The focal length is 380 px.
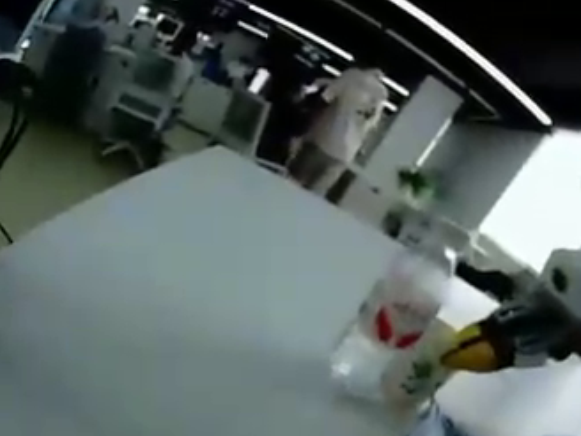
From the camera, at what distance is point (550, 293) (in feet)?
0.940

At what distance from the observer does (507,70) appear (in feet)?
12.882

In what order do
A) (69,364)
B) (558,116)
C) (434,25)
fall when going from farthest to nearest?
(558,116)
(434,25)
(69,364)

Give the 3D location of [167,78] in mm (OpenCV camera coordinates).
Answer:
(-973, -1079, 2626)

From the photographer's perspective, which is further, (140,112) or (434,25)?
(434,25)

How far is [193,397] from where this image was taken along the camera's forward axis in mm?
228

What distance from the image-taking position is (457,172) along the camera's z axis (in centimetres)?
557.3

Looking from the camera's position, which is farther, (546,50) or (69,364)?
(546,50)

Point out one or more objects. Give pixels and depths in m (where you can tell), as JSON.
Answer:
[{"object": "clear plastic bottle", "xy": [397, 318]}, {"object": "white worktop", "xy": [140, 335], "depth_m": 0.260}]

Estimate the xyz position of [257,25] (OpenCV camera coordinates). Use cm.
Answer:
(-64.2, -283.7, 502.9)

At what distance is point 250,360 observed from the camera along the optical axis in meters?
0.295

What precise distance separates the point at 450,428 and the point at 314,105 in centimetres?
264.1

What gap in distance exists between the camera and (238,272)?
43.5cm

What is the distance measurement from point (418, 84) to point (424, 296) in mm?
5866

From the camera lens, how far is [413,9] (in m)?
3.477

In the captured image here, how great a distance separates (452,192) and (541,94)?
208.7 centimetres

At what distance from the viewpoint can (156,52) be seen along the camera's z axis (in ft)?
8.429

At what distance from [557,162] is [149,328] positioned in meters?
4.634
